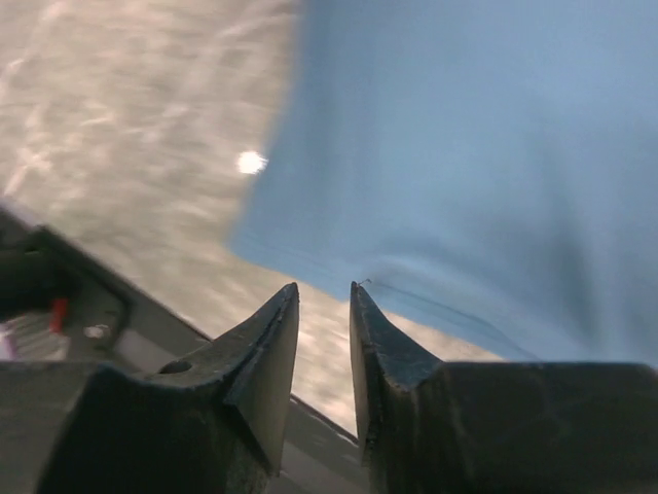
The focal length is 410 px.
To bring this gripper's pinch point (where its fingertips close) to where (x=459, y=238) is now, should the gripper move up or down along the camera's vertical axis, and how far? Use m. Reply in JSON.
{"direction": "up", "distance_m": 0.023}

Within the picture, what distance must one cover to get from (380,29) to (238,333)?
218 millimetres

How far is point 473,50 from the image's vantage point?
0.761ft

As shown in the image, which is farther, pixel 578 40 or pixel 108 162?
pixel 108 162

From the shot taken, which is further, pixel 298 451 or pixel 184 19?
pixel 298 451

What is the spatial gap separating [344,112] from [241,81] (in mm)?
79

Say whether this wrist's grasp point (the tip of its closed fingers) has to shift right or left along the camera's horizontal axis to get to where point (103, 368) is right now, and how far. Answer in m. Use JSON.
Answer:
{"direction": "left", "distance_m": 0.016}

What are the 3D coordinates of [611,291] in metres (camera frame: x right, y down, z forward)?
(0.160, 0.027, 0.234)

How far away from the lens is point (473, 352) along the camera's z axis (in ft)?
0.874

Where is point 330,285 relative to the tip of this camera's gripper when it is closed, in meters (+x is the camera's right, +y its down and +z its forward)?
(0.001, 0.010, 0.140)

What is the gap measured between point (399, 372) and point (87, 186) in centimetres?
35.8

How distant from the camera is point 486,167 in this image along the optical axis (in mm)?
242

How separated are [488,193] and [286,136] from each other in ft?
0.453

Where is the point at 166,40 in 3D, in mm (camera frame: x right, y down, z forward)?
(-125, -149, 292)

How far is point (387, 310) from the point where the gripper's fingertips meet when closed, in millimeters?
139

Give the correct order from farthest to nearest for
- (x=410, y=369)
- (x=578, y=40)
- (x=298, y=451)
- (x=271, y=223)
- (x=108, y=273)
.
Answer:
(x=108, y=273)
(x=298, y=451)
(x=271, y=223)
(x=578, y=40)
(x=410, y=369)

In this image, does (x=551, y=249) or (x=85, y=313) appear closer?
(x=551, y=249)

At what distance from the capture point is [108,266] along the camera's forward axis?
353 mm

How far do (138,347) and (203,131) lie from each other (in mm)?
200

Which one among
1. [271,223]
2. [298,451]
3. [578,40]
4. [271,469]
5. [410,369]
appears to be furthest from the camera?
[298,451]

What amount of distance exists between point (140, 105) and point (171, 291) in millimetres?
149

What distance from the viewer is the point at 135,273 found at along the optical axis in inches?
13.56

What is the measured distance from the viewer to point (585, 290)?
238 millimetres

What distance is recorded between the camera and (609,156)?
0.726 ft

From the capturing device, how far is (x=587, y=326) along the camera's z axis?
0.793 ft

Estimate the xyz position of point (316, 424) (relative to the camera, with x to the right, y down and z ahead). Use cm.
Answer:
(-1.6, 14.0, 31.5)

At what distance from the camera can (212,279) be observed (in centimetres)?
32.1
